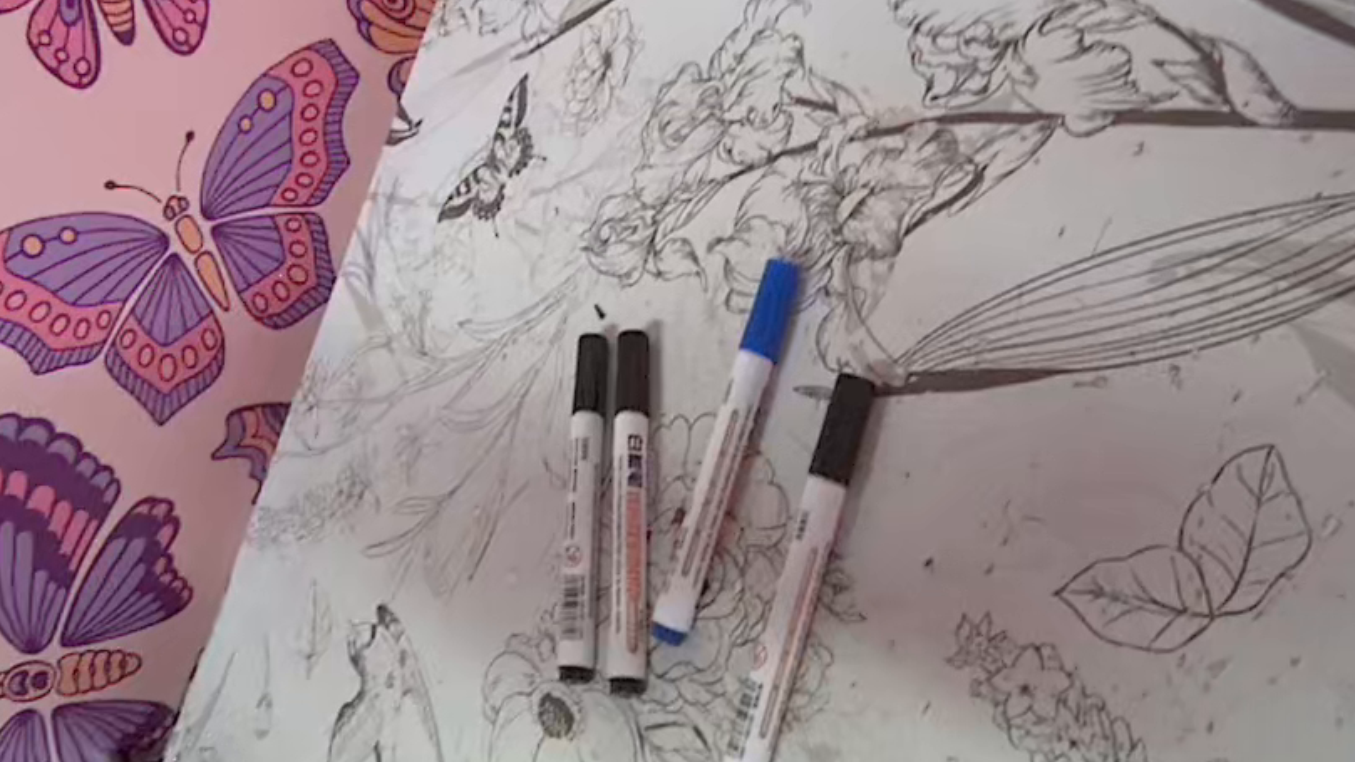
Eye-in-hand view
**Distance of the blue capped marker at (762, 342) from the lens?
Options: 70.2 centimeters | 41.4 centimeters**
41.4 centimeters

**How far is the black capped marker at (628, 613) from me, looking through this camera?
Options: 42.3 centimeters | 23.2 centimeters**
42.3 centimeters

